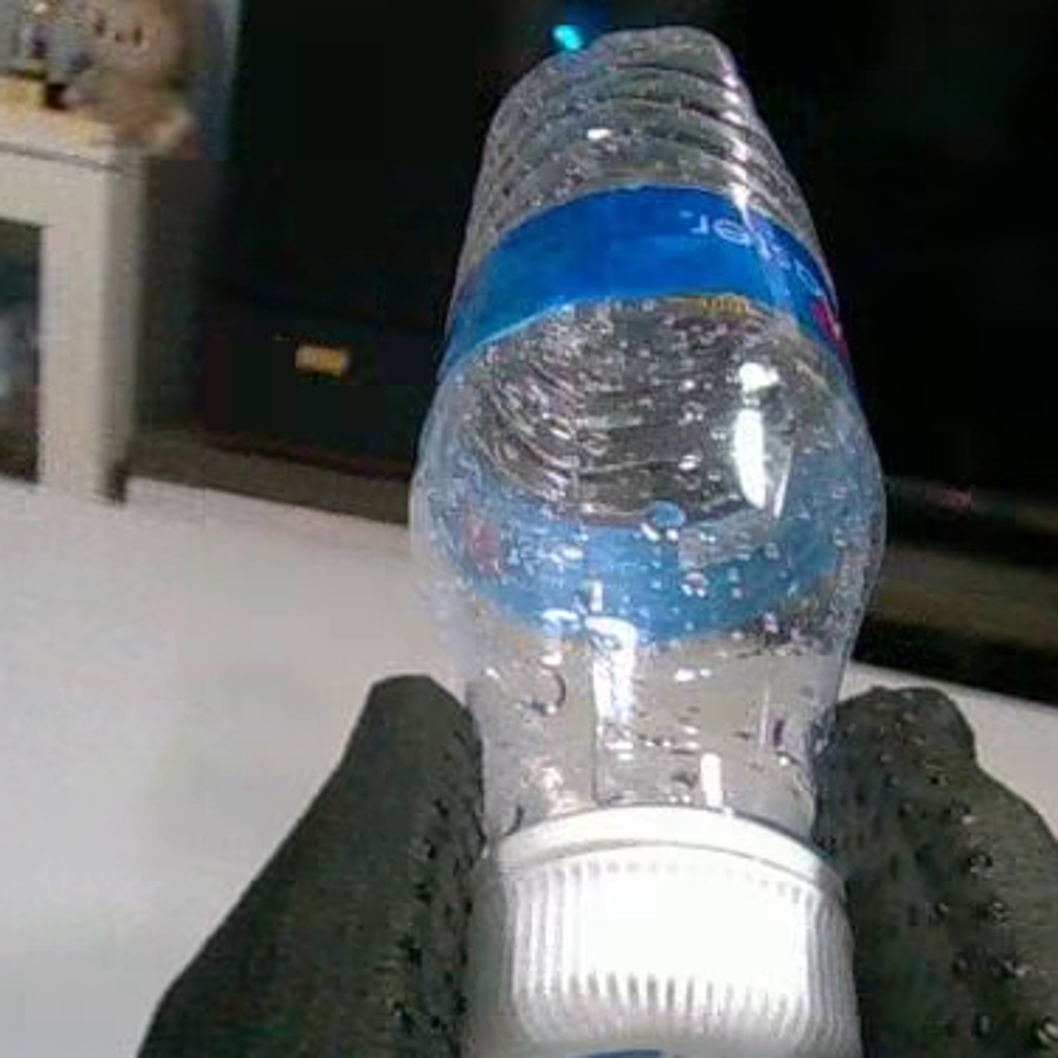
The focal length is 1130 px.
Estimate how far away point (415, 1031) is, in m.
0.07
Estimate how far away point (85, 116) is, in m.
1.20
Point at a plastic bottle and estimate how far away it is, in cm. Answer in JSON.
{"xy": [648, 544], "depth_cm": 10.3}
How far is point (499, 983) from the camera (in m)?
0.08
